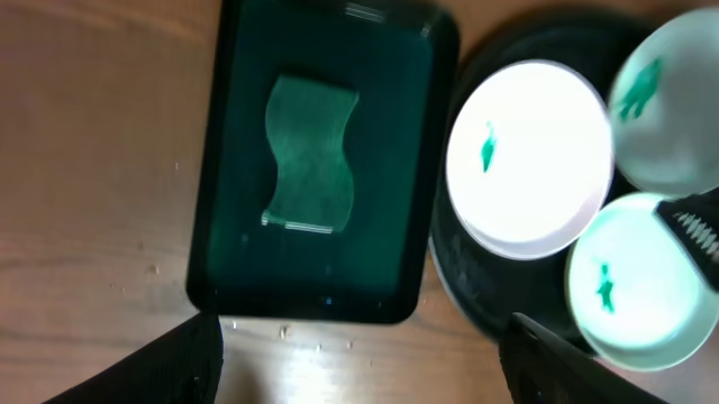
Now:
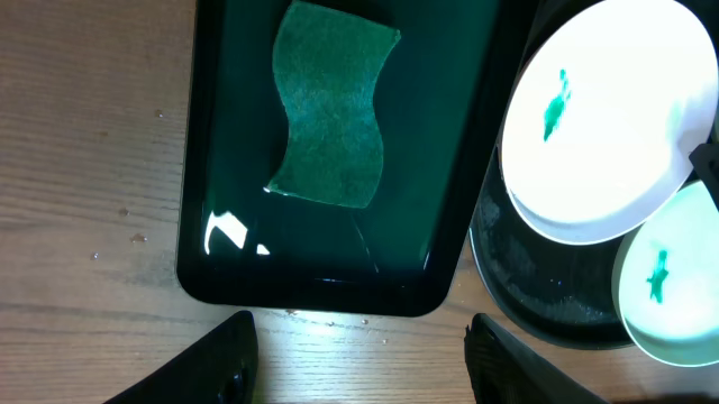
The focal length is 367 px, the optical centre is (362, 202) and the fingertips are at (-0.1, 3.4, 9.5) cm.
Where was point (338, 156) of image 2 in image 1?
[318, 189]
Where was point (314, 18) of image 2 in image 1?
[295, 87]
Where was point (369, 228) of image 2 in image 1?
[346, 251]
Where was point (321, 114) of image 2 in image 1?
[303, 157]
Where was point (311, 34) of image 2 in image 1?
[294, 98]
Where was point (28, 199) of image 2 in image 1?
[62, 237]
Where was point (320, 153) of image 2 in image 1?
[303, 187]
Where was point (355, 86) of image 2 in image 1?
[327, 136]
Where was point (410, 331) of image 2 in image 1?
[392, 354]
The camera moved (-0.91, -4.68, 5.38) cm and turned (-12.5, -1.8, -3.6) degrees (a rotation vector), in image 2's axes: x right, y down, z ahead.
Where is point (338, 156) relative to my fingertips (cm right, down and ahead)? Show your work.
Match in image 1: (318, 189)
Lens distortion: small
Corrected for the turn = (318, 189) rotated by (12.5, 1.8, 3.6) degrees = (332, 105)
Parallax in y = 105 - 156 = -51 px
Pixels from centre = 105 - 202 = -97 px
Depth = (focal length * move down - pixels from centre * move ahead) / parallax = (367 * (-4.68) - (-97) * 5.38) / (-51) = (-1717.56 - (-521.86)) / (-51) = -1195.7 / (-51) = 23.4 cm
Right of the camera = (x - centre x) * depth / focal length = (338 - 362) * 23.4 / 367 = -1.5 cm
Down from the camera = (y - centre y) * depth / focal length = (156 - 202) * 23.4 / 367 = -2.9 cm
Offset = (right, down, depth) - fingertips = (-1.5, -2.9, 23.4) - (-0.1, 3.4, 9.5) = (-1.4, -6.3, 13.9) cm
If I closed now, would that point be between the fingertips? no
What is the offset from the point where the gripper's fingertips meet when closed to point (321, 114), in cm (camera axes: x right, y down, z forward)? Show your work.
Match in image 1: (303, 157)
Lens distortion: small
Corrected for the turn = (303, 157) rotated by (12.5, 1.8, 3.6) degrees = (318, 69)
Parallax in y = 69 - 114 = -45 px
Pixels from centre = 69 - 202 = -133 px
Depth = (focal length * move down - pixels from centre * move ahead) / parallax = (367 * (-4.68) - (-133) * 5.38) / (-45) = (-1717.56 - (-715.54)) / (-45) = -1002.02 / (-45) = 22.3 cm
Right of the camera = (x - centre x) * depth / focal length = (321 - 362) * 22.3 / 367 = -2.5 cm
Down from the camera = (y - centre y) * depth / focal length = (114 - 202) * 22.3 / 367 = -5.3 cm
Offset = (right, down, depth) - fingertips = (-2.5, -5.3, 22.3) - (-0.1, 3.4, 9.5) = (-2.4, -8.7, 12.8) cm
If I closed now, would that point be between the fingertips? no
